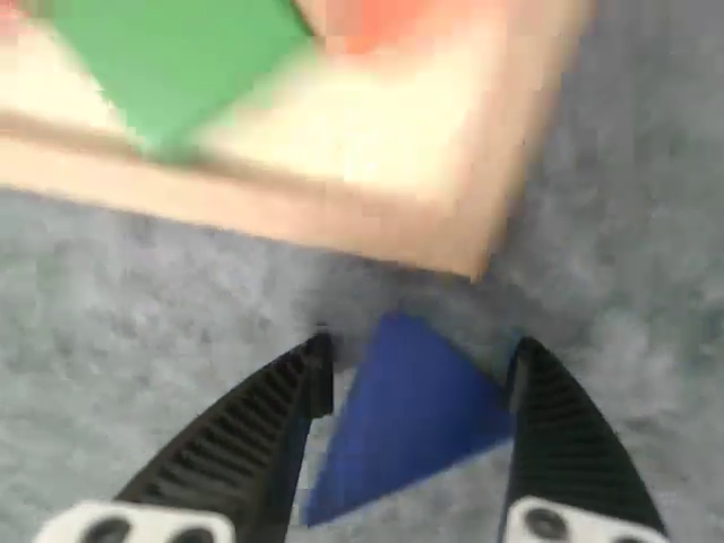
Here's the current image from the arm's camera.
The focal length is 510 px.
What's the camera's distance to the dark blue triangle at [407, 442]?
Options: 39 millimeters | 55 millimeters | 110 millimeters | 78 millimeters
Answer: 110 millimeters
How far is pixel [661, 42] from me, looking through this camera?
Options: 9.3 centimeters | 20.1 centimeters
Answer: 9.3 centimeters
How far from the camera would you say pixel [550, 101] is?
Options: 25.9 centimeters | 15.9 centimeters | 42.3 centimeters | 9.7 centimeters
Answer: 9.7 centimeters
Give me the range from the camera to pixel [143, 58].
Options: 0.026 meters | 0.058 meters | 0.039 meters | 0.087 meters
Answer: 0.087 meters
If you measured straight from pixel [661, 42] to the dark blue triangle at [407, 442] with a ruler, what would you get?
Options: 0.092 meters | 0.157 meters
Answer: 0.092 meters
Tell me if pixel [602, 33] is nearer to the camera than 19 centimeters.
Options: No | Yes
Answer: Yes
